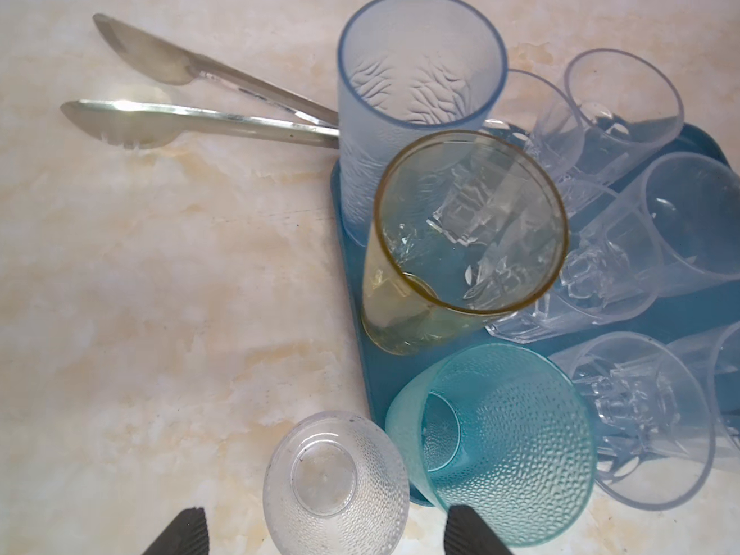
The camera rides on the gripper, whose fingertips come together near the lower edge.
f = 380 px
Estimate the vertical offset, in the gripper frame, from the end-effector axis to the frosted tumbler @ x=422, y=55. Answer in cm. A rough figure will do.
Up by 12 cm.
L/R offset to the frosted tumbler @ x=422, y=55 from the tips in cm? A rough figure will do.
Right by 6 cm.
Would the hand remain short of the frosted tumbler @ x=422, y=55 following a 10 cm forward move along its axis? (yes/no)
Yes.
